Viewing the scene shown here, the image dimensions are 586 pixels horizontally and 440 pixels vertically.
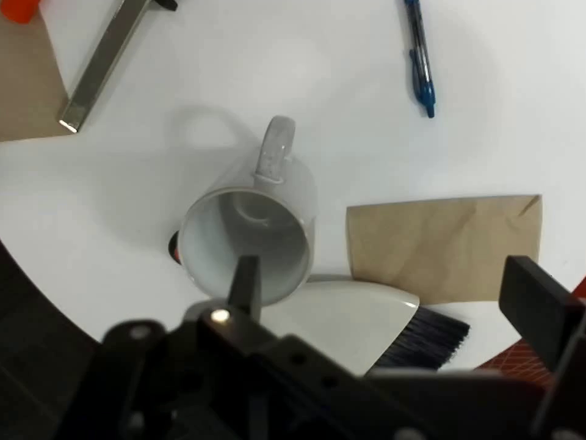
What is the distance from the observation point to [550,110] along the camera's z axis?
0.36 m

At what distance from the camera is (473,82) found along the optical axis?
353 mm

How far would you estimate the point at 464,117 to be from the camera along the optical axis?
1.194ft

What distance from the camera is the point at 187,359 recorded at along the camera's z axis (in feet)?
0.37

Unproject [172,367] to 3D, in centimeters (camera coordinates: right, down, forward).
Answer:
(-3.0, 3.6, 11.0)

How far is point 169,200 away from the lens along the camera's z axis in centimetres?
41.7

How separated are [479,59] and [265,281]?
0.777 feet

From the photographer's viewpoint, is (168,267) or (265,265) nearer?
(265,265)

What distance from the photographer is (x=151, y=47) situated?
0.36 m

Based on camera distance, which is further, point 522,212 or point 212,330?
point 522,212

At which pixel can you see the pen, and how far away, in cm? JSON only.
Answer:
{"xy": [420, 58], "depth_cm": 34.3}

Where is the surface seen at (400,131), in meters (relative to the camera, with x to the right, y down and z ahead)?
(0.089, -0.073, 0.373)

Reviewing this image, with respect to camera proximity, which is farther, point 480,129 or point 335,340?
point 335,340

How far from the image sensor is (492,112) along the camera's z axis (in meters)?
0.36

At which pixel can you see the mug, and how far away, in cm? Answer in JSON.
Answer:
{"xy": [213, 242], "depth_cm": 33.8}

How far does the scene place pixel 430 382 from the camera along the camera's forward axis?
0.307ft

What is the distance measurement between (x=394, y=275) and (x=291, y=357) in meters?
0.35

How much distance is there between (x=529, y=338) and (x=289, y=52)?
0.29m

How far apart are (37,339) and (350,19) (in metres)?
1.51
